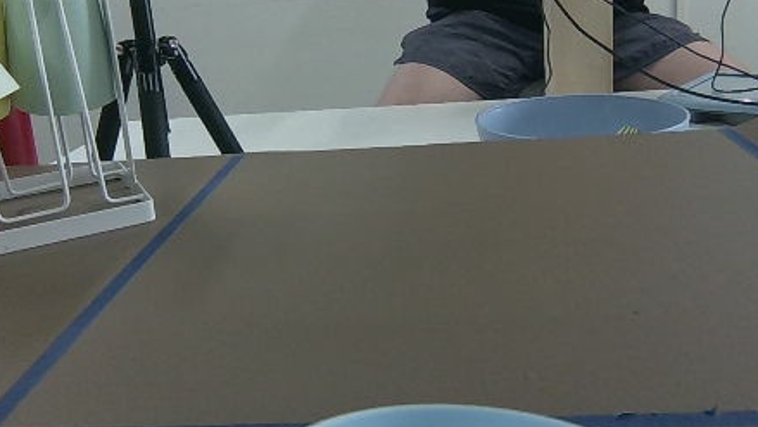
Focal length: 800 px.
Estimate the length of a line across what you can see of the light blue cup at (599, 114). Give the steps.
Real span ≈ 19.6 cm
Edge pixels: (477, 121), (685, 110)
Span in pixels = √((685 - 477)² + (121 - 110)²) = 208 px
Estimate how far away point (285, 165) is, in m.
0.640
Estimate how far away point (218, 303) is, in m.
0.397
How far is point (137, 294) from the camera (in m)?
0.415
